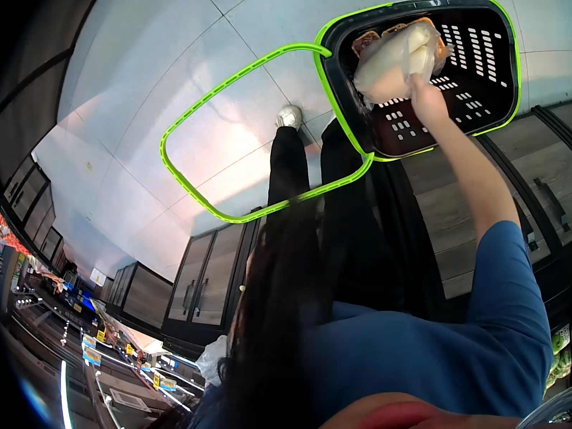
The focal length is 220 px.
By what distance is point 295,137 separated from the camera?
893mm

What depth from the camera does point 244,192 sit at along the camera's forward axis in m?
1.22

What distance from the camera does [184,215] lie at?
162.5 centimetres

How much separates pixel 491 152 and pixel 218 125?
1232 mm

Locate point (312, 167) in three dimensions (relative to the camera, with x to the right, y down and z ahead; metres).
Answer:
(0.107, -0.194, 0.897)

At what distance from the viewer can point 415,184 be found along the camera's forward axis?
30.06 inches

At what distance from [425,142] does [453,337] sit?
1.564 feet

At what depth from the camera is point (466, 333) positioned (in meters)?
0.13

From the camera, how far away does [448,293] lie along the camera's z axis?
46.1 centimetres

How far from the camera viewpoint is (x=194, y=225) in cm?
167.9

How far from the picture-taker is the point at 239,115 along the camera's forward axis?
2.933 ft

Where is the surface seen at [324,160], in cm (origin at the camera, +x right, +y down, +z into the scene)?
(14.0, -19.8, 78.4)

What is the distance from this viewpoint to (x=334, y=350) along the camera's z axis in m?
0.18

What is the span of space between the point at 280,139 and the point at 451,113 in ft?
2.17

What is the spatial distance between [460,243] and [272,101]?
0.88 metres

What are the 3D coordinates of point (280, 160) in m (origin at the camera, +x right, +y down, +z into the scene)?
(-0.024, -0.218, 0.872)
